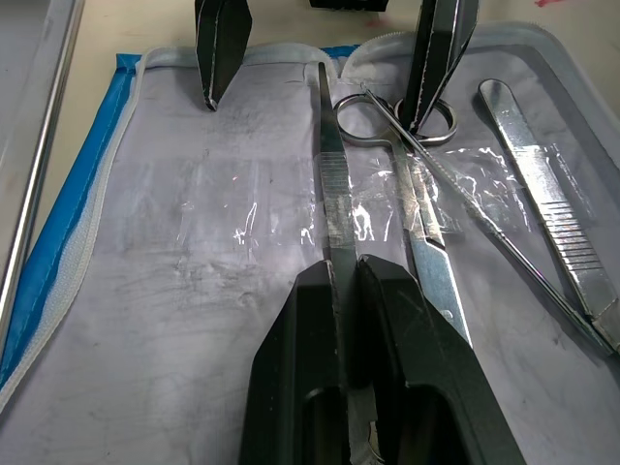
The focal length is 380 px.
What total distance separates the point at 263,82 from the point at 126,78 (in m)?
0.058

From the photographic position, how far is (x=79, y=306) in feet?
0.320

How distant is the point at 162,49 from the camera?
0.500 feet

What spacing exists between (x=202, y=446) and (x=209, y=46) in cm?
12.3

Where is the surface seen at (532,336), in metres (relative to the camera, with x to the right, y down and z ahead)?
(0.054, 0.026, 0.091)

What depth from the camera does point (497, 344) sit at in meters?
0.091

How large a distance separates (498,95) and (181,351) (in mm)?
131

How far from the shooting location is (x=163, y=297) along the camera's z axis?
0.099m

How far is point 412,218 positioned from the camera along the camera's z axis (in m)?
0.109

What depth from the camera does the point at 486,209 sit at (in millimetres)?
109

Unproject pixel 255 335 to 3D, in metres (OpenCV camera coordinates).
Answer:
(-0.013, 0.025, 0.093)

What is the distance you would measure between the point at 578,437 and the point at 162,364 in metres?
0.093

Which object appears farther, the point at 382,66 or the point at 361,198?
the point at 382,66

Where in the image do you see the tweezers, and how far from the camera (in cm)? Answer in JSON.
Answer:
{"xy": [330, 160], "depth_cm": 12.2}

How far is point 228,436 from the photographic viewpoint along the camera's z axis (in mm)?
82

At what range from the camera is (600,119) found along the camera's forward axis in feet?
0.401

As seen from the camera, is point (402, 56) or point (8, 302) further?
point (402, 56)

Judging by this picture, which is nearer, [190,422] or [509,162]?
[190,422]

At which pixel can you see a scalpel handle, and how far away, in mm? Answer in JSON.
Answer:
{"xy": [547, 227], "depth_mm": 105}

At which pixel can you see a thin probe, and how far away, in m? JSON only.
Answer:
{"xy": [506, 245], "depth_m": 0.103}
